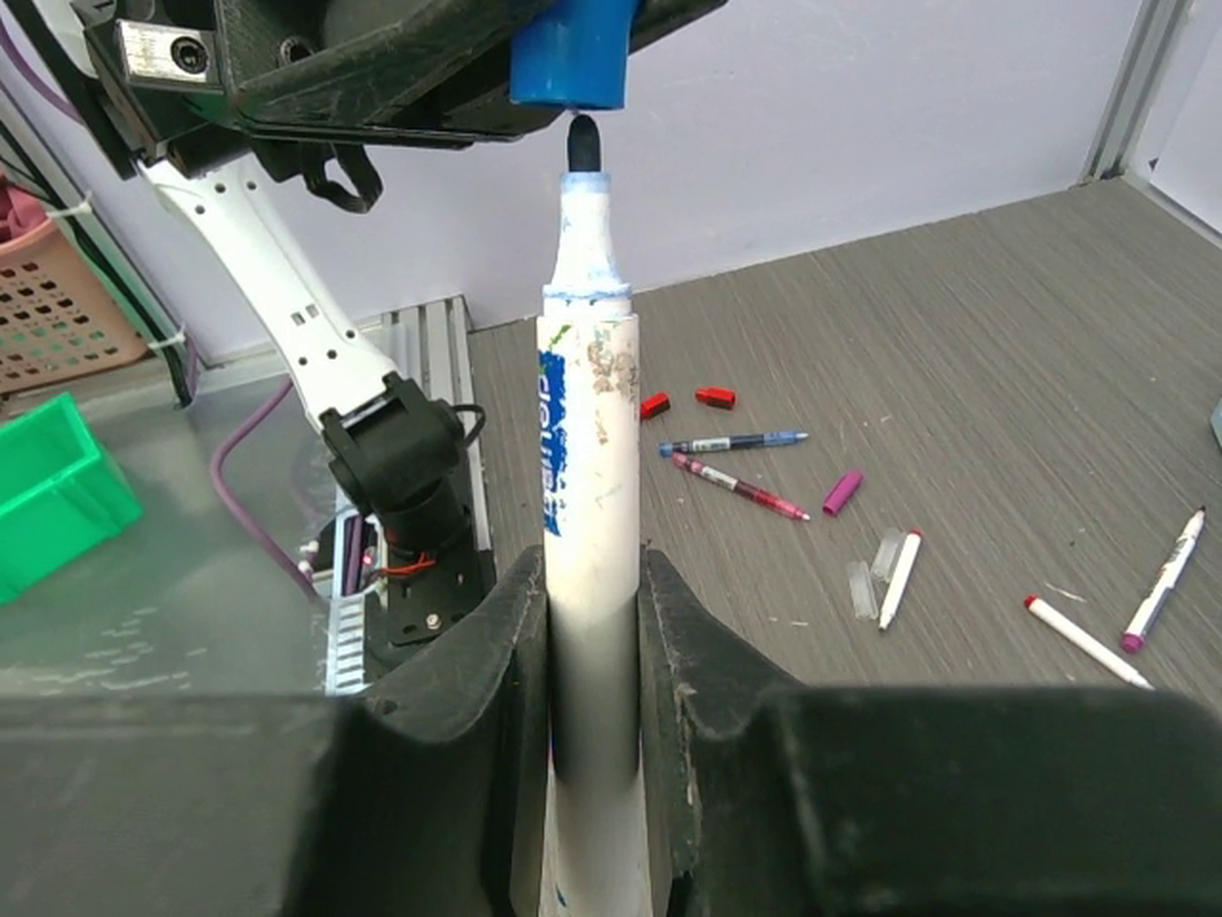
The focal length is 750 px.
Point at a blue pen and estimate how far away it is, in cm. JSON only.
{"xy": [736, 444], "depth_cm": 61.1}
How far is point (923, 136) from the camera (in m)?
0.77
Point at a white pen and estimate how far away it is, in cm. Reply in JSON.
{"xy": [583, 440], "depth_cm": 10.6}
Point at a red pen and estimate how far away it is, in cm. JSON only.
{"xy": [743, 488], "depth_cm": 57.8}
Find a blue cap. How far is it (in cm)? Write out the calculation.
Location: (569, 54)
Edges: (512, 55), (627, 55)
Apparent span = 627 - 512 = 115 px
Actual span ≈ 1.4 cm
Depth = focal length * actual span / apparent span = 750 * 1.4 / 115 = 9.1 cm
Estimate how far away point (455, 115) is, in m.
0.14
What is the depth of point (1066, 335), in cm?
64.2
